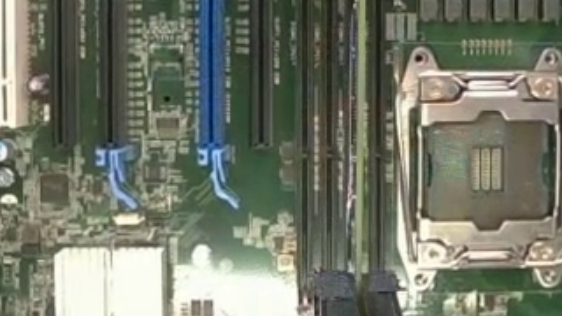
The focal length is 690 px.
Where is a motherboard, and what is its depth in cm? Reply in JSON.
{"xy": [248, 64], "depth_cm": 29.3}
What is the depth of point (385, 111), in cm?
29.5
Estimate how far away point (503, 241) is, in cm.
29.5
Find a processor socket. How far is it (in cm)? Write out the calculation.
Pixel: (490, 195)
Opposite edges: (488, 71), (491, 268)
Size in the image = sqrt((491 - 488)^2 + (268 - 71)^2) = 197 px
Actual size: about 8.4 cm
Distance = focal length * actual size / size in the image = 690 * 8.4 / 197 = 29.4 cm
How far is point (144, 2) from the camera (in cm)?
29.2
